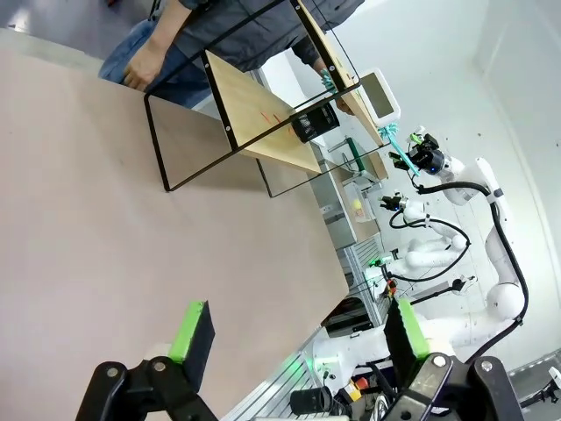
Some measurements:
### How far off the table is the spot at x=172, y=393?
28.6 cm

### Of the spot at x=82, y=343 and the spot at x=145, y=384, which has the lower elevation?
the spot at x=82, y=343

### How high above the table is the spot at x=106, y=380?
26.8 cm

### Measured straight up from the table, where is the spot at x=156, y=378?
27.9 cm

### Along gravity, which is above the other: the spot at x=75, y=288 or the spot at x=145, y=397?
the spot at x=145, y=397

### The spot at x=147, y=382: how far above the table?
27.4 cm

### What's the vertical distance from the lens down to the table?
36.5 cm

